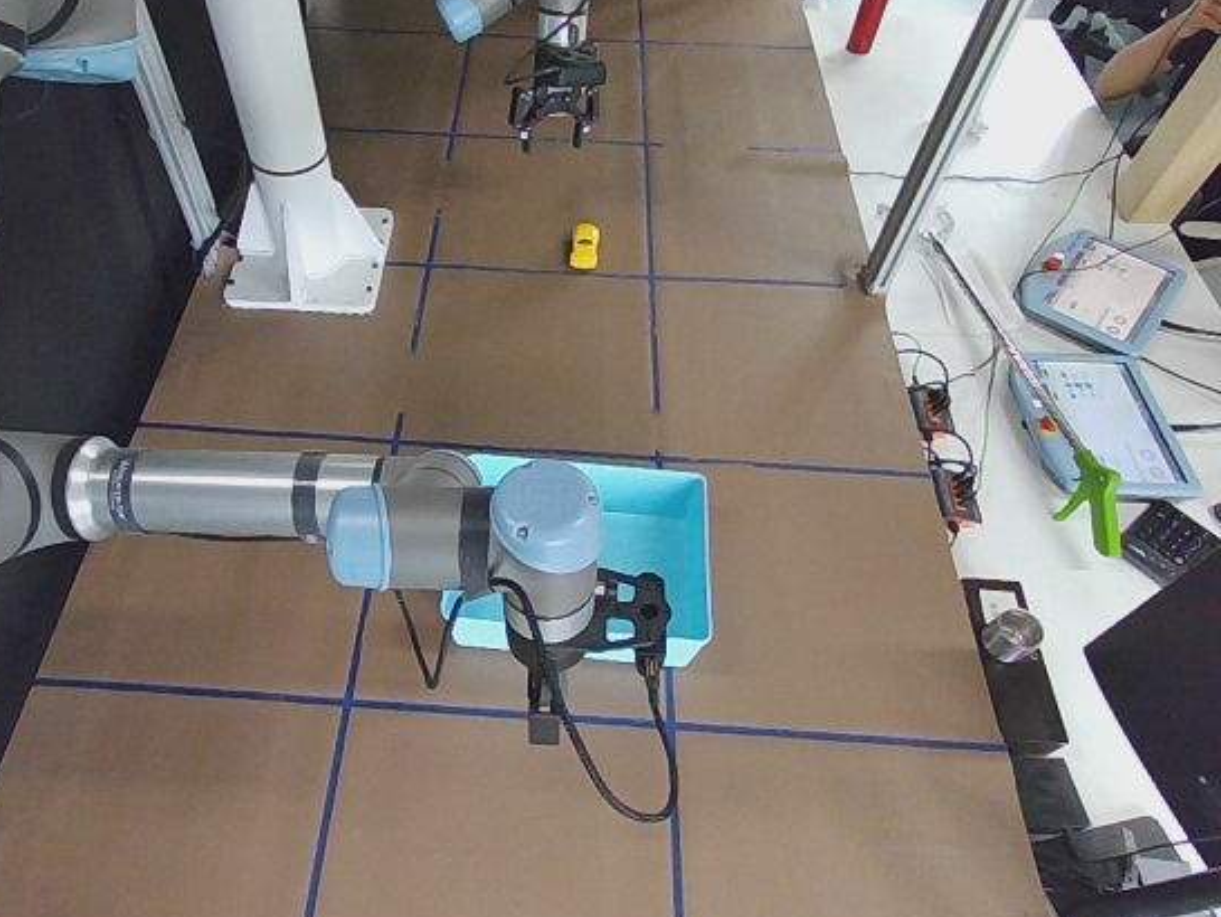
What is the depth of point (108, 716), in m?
1.01
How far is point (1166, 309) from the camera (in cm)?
154.1
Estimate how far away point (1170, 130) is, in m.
1.61
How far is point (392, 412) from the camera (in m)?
1.29
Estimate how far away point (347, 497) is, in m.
0.59
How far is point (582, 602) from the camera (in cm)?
62.1
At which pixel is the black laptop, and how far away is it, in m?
(1159, 667), 0.903 m
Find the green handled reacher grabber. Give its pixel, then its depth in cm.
(1099, 484), 123.1 cm
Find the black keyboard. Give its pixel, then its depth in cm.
(1163, 542), 125.4 cm
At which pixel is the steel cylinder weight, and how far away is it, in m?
(1011, 636), 1.084 m
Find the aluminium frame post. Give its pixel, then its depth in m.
(933, 177), 1.245 m
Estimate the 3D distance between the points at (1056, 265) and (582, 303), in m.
0.96
